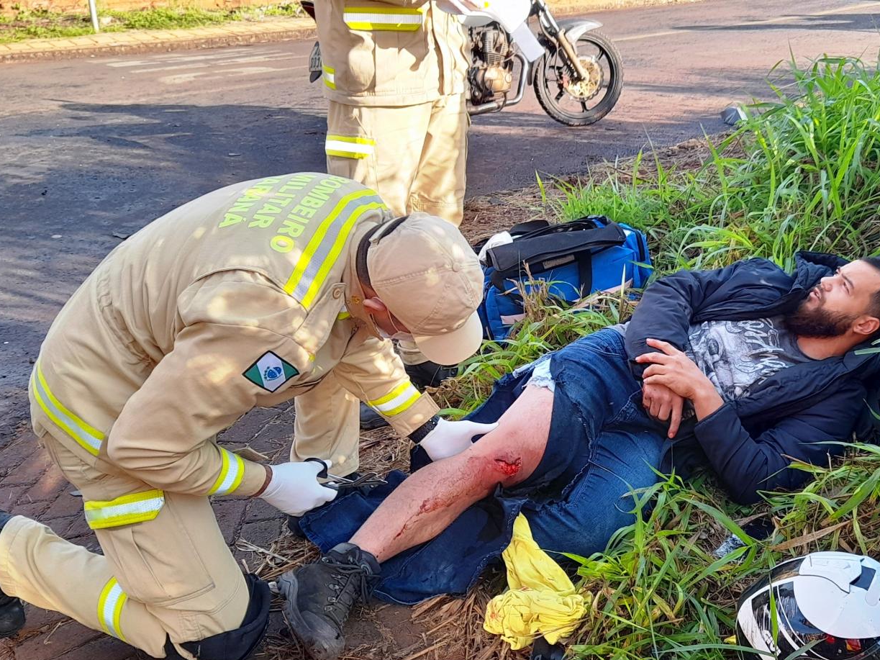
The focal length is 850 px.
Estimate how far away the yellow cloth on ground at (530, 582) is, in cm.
224.6
